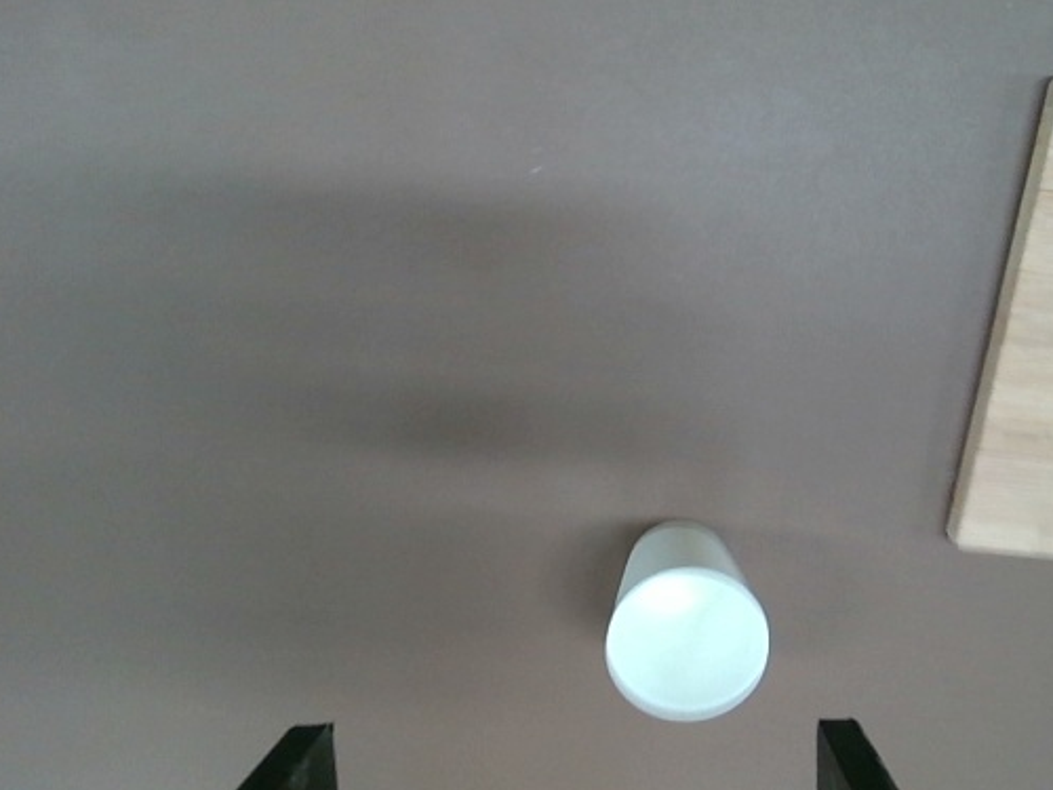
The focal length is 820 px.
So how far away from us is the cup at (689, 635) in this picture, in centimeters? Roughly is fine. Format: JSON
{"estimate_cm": 37}
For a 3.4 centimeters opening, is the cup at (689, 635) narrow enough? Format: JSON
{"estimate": false}
